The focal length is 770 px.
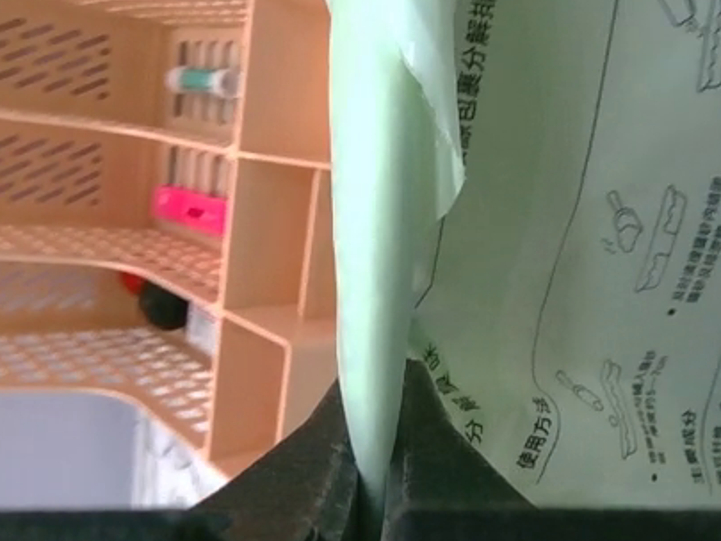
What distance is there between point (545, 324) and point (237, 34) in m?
0.435

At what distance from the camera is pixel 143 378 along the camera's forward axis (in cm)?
51.9

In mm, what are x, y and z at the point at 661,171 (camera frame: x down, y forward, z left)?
(-21, 159, -64)

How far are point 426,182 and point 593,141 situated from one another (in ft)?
0.240

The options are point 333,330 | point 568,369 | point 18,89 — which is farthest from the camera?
point 18,89

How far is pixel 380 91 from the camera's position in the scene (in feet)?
0.299

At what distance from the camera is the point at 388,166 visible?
9.2 centimetres

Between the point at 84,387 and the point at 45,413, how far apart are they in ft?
0.636

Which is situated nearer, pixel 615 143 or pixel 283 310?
pixel 615 143

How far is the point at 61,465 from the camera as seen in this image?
0.676m

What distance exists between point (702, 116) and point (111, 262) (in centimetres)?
39.3

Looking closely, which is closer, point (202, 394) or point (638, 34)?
point (638, 34)

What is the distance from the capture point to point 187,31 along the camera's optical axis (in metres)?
0.599

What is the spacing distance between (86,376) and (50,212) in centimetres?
14.5

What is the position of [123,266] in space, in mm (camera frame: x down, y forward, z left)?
(-3, 475, 140)

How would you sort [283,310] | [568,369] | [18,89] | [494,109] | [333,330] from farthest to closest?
1. [18,89]
2. [283,310]
3. [333,330]
4. [568,369]
5. [494,109]

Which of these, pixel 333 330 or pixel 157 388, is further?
pixel 157 388

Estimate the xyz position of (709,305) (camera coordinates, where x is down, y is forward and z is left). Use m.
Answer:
(0.008, 0.172, -0.081)

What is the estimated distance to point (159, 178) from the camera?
628 mm

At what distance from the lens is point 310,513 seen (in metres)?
0.077

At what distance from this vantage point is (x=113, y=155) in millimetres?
608

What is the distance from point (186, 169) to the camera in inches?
23.91

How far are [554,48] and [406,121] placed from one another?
0.072m
